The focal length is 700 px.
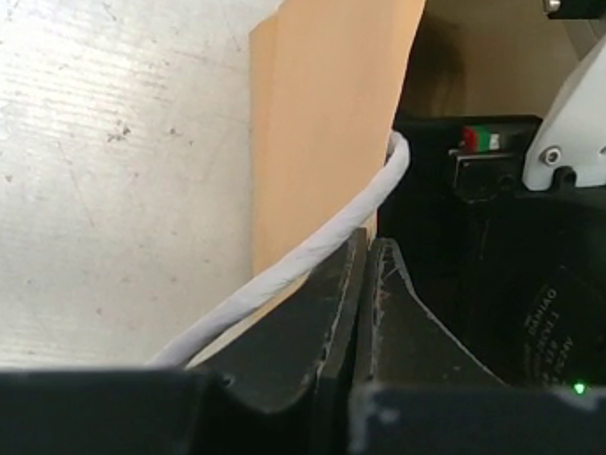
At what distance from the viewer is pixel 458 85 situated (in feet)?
1.172

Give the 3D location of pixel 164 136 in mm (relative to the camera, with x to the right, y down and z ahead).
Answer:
(-73, -49, 380)

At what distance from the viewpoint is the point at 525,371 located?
0.598 feet

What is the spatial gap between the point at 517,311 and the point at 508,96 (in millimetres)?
160

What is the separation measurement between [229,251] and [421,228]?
0.211 meters

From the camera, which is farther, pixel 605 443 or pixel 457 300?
pixel 457 300

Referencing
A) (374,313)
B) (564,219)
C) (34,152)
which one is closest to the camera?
(374,313)

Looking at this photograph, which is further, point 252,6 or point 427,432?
point 252,6

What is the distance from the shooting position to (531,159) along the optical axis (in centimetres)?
18.4

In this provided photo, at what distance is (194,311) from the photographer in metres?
0.393

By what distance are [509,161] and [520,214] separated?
0.049 ft

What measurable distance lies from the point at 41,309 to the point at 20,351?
0.022 m

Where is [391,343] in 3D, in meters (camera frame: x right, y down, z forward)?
(0.011, 0.014, 0.087)

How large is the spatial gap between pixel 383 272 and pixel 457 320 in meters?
0.092

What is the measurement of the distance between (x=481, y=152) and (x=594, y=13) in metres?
0.047

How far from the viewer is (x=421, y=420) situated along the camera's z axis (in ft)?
0.106

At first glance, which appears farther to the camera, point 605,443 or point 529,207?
point 529,207

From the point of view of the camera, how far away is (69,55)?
1.183 ft

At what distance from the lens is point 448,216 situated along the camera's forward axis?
19.9 cm

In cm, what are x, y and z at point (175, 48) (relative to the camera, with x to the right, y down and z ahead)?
(-6.8, -9.6, 37.7)

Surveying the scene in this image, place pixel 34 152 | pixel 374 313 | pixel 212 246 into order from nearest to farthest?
pixel 374 313, pixel 34 152, pixel 212 246

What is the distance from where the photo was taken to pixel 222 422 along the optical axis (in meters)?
0.042

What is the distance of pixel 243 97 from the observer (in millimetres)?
392
